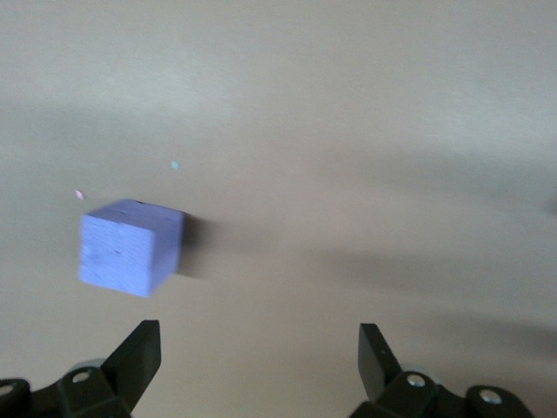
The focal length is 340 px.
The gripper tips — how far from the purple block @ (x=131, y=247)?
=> 13.6 centimetres, roughly.
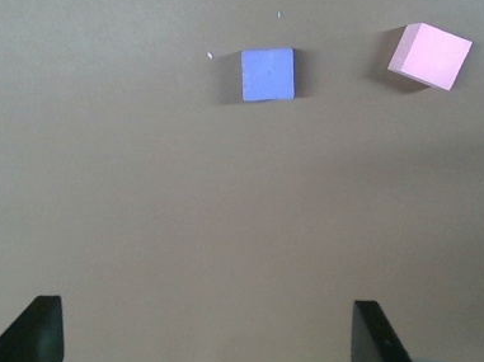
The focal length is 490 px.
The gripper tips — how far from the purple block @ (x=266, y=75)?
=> 42.4 centimetres, roughly.
